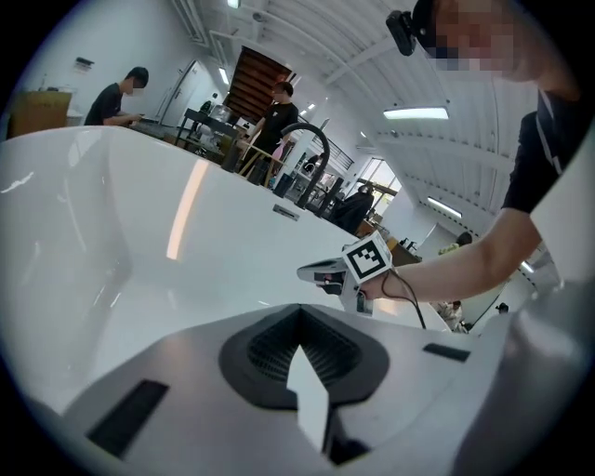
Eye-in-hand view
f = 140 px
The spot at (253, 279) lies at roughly 55.9 cm from the camera.
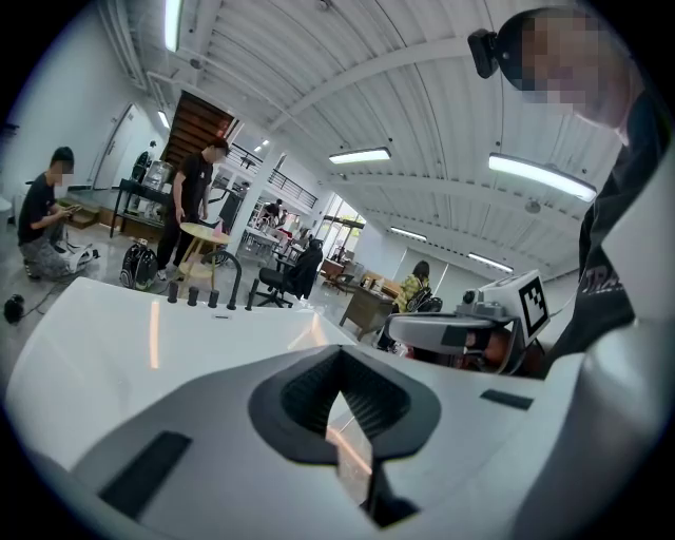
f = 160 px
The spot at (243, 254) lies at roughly 297.7 cm from the camera.
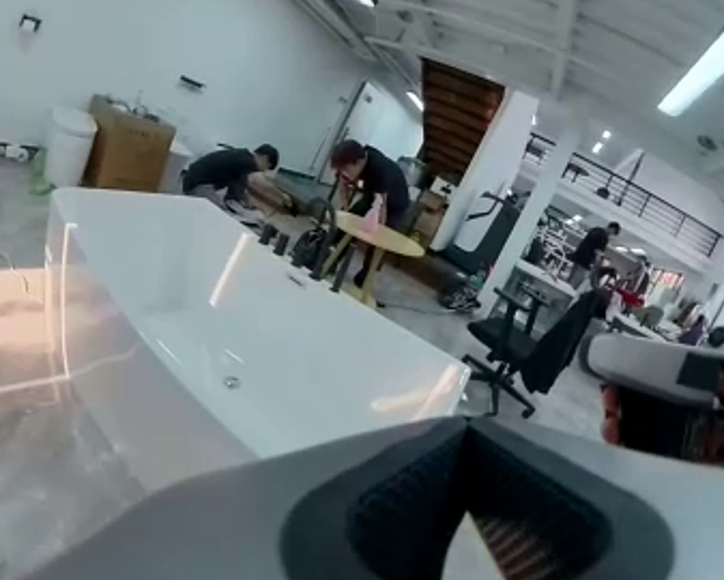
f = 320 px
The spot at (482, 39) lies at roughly 277.2 cm from the camera.
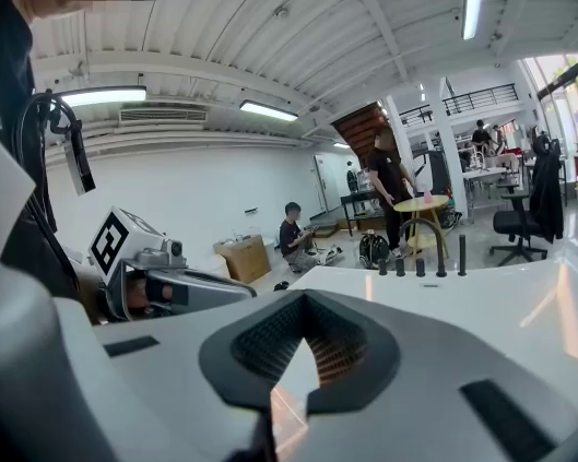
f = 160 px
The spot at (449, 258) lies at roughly 136.6 cm from the camera.
